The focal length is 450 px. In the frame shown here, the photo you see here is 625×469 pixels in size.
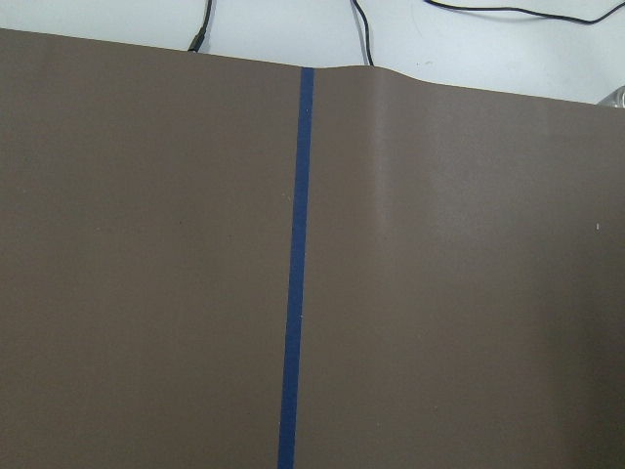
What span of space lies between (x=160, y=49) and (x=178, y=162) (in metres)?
0.094

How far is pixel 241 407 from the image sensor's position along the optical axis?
28.9 cm

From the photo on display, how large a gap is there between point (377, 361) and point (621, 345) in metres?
0.190

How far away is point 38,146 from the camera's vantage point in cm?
31.2

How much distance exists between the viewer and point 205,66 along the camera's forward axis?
0.346 metres

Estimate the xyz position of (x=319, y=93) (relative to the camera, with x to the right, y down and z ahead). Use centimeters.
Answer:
(0.6, -11.2, 35.4)

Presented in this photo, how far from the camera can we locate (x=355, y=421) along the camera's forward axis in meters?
0.297

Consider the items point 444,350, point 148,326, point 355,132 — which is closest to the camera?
point 148,326

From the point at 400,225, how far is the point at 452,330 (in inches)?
3.30

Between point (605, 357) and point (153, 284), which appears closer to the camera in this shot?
point (153, 284)

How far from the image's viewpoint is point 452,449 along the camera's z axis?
30.2cm

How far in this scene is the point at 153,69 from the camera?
339mm

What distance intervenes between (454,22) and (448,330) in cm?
38.0

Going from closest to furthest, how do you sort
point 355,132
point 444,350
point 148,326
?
point 148,326 < point 444,350 < point 355,132

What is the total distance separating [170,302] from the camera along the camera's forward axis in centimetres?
29.9

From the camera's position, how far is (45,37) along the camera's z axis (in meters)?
0.333

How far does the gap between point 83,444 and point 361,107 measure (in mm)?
298

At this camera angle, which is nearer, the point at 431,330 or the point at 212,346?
the point at 212,346

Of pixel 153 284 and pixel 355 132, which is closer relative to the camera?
pixel 153 284

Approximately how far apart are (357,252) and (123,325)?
0.540 ft

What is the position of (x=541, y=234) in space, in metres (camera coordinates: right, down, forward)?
(0.178, -0.002, 0.352)

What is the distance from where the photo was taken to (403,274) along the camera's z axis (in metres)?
0.327

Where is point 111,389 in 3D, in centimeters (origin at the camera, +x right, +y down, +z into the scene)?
(-12.5, 9.5, 28.1)
